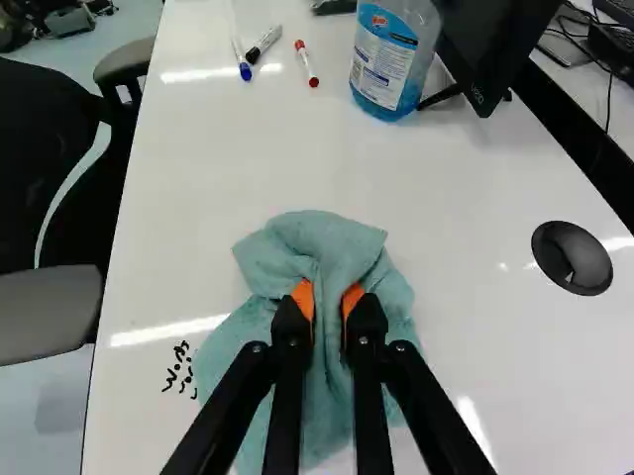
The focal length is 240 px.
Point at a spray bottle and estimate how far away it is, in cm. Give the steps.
Pixel: (389, 63)
Edges: (353, 54), (431, 63)
Apparent size = sqrt((431 - 353)**2 + (63 - 54)**2) = 79 px
Actual size ~ 10.2 cm
Distance = focal length * actual size / apparent size = 240 * 10.2 / 79 = 31.0 cm
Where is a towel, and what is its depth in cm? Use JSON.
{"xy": [289, 249], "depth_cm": 20.3}
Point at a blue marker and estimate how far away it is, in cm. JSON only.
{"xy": [241, 59], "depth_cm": 39.7}
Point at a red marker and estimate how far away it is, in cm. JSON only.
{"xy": [306, 63], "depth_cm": 39.0}
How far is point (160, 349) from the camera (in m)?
0.217
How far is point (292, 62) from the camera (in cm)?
41.3
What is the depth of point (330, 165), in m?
0.312
